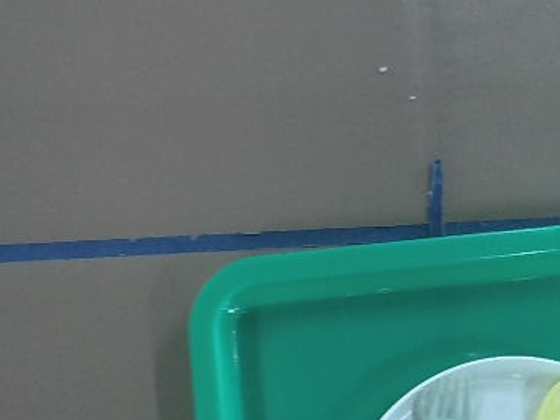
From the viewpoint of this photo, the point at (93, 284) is 0.37 metres away.
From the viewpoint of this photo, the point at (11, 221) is 0.37 metres away.
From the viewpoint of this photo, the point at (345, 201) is 0.40 metres away.
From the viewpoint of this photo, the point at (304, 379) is 0.37 metres away.
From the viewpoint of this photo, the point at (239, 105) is 0.40 metres away.
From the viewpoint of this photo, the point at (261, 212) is 0.39 metres away.
